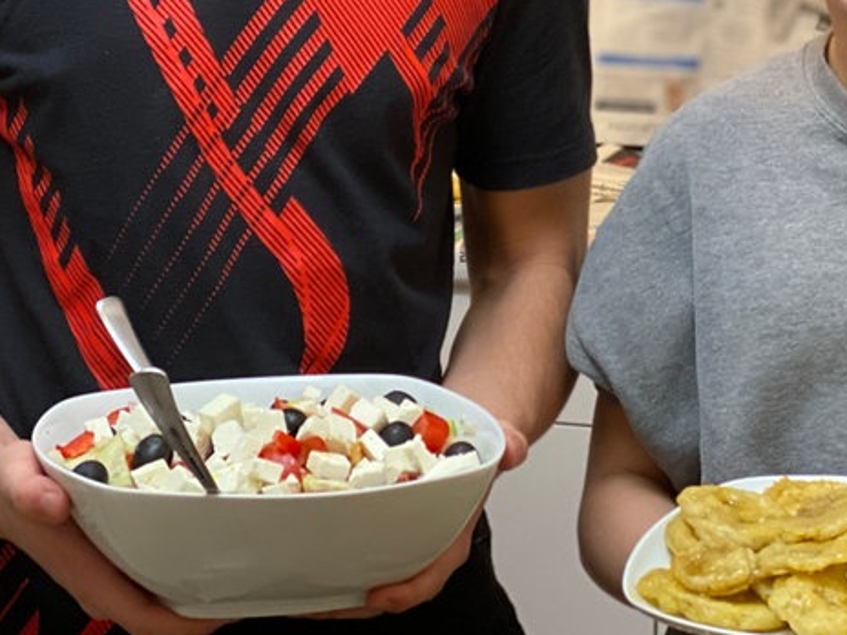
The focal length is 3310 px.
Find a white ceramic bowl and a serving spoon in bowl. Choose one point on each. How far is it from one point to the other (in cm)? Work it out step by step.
White ceramic bowl: pixel (265, 524), depth ≈ 189.2 cm
Serving spoon in bowl: pixel (154, 389), depth ≈ 192.0 cm
Gap in the image plane ≈ 10.0 cm
Depth gap = 192.0 - 189.2 = 2.8 cm
Total distance = √(gap in the image plane² + depth gap²) = √(10.0² + 2.8²) = 10.4 cm
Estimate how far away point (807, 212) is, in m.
2.07
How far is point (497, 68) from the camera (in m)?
2.25
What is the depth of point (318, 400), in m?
2.03
